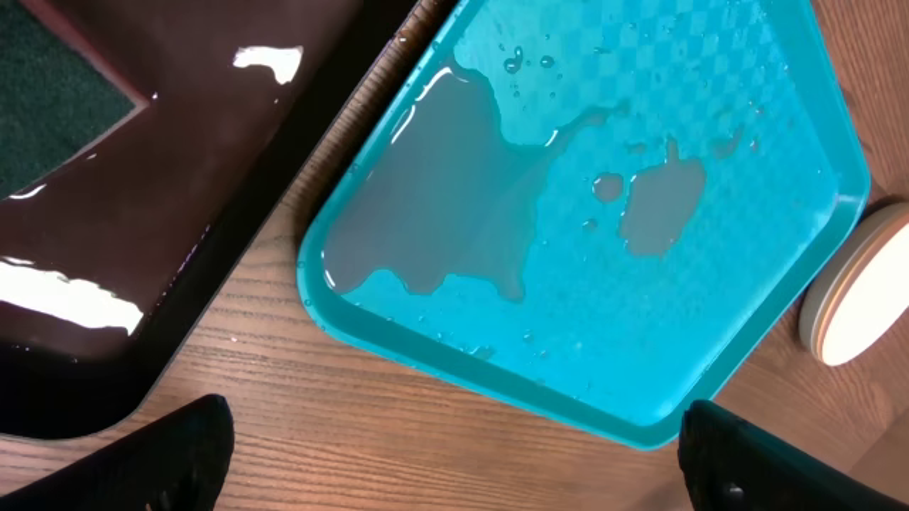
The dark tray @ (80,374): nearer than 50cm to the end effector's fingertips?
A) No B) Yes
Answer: B)
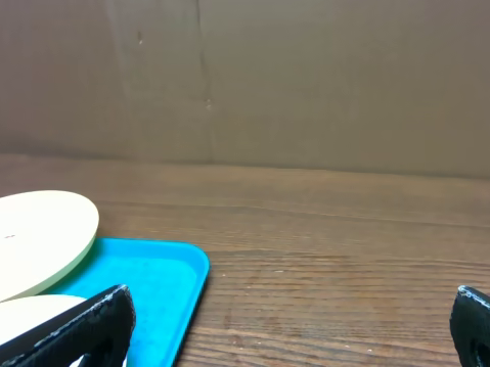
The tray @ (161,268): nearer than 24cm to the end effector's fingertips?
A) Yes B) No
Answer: B)
